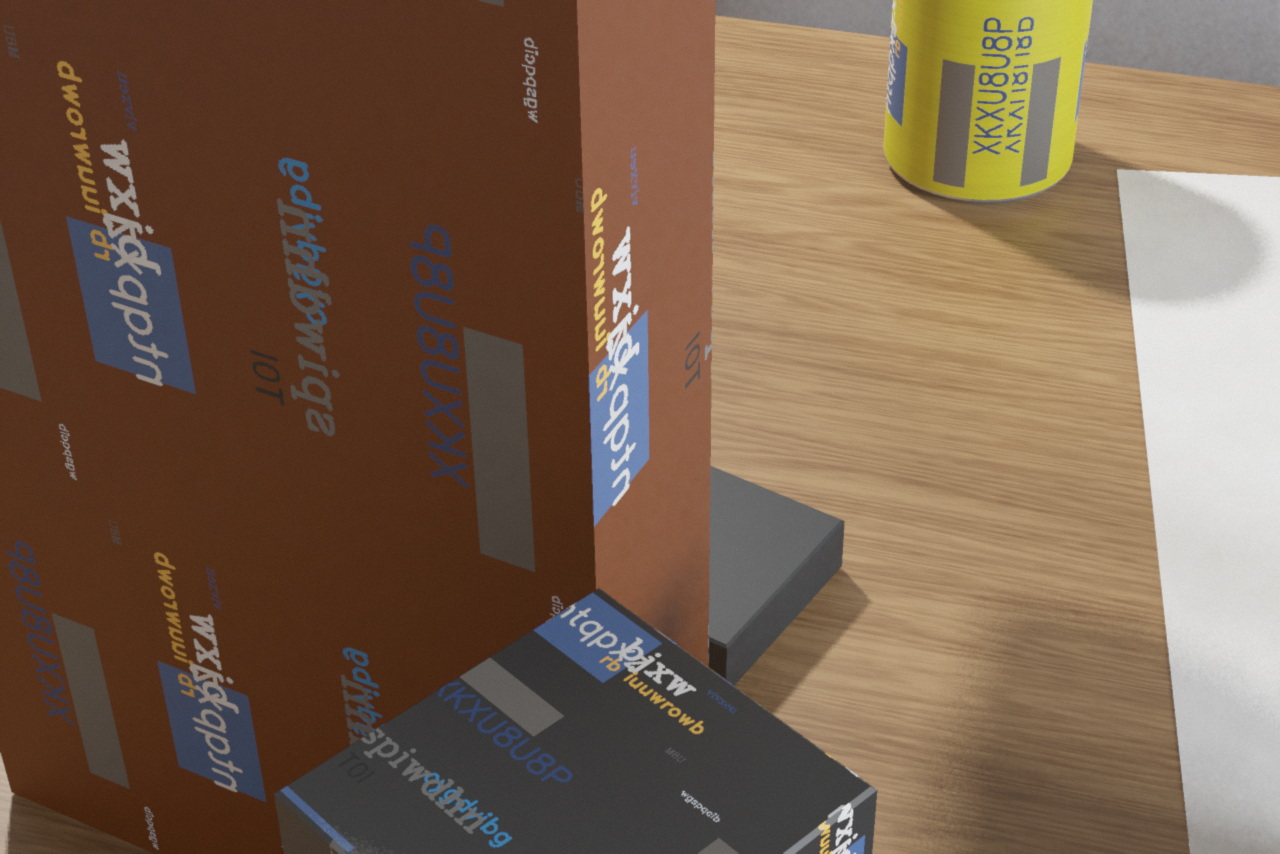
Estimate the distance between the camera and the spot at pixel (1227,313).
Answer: Relative to the camera, the spot at pixel (1227,313) sits at a depth of 79 centimeters.
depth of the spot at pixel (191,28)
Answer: From the viewpoint of this photo, the spot at pixel (191,28) is 41 centimeters away.
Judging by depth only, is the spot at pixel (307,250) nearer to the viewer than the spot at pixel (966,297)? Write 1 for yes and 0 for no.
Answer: 1
